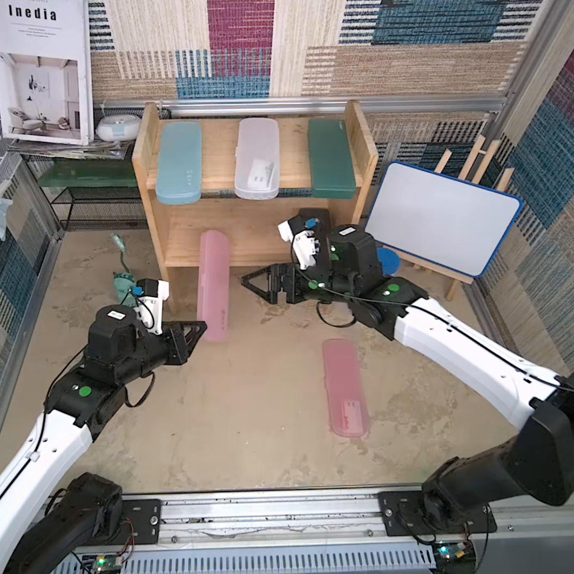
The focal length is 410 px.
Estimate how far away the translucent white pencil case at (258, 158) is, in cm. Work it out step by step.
Edges: (236, 158), (279, 158)
Actual span ≈ 7.6 cm
Span in pixels = 279 − 236 = 43 px
Depth = focal length × actual span ÷ span in pixels = 410 × 7.6 ÷ 43 = 72.5 cm
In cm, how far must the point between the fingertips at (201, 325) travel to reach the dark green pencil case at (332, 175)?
35.3
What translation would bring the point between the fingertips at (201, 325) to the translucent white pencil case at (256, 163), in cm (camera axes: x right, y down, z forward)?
10.0, -28.7, -4.9
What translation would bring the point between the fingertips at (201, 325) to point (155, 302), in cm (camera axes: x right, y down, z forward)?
-7.0, -5.0, -7.0
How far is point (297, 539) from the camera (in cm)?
74.2
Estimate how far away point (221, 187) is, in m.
0.696
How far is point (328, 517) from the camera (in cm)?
76.4
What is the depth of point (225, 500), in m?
0.783
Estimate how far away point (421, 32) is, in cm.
85.2
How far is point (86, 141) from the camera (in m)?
0.850
